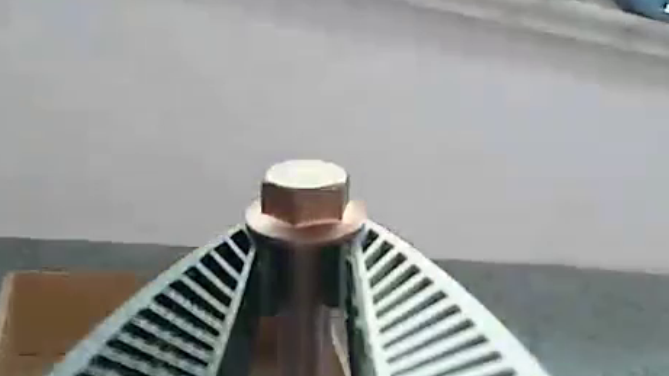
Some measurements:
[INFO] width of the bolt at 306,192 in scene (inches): 0.6
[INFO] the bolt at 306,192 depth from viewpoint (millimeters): 113
